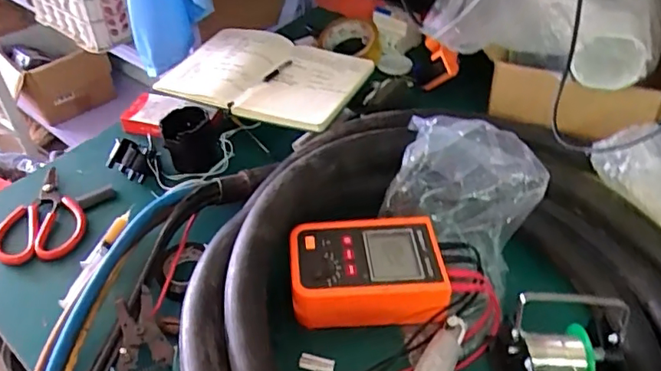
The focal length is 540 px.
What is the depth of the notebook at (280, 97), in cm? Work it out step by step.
Edges: (153, 88), (374, 66)
Real span ≈ 34.6 cm
Span in pixels = sqrt((374 - 153)^2 + (88 - 66)^2) = 222 px
Depth = focal length * real span / span in pixels = 540 * 34.6 / 222 = 84.2 cm
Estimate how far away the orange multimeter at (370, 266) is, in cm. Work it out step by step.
Edges: (291, 275), (448, 276)
Real span ≈ 16.9 cm
Span in pixels = sqrt((448 - 291)^2 + (276 - 275)^2) = 157 px
Depth = focal length * real span / span in pixels = 540 * 16.9 / 157 = 58.1 cm
